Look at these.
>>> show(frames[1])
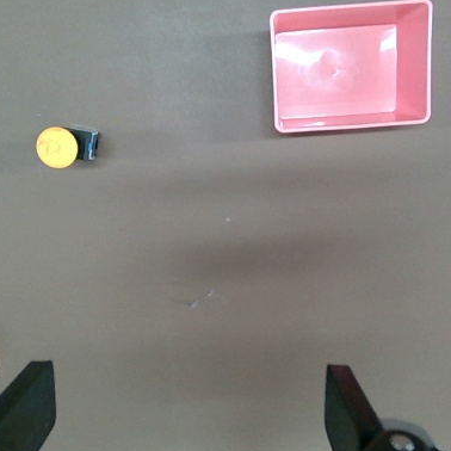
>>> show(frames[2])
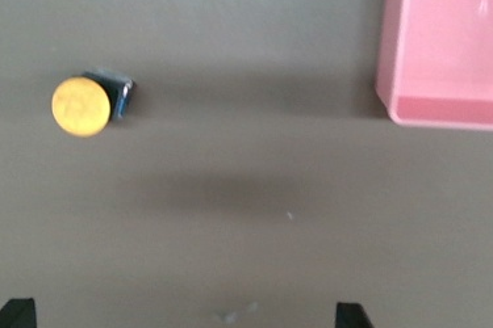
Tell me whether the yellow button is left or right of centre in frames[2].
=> left
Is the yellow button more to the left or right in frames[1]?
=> left
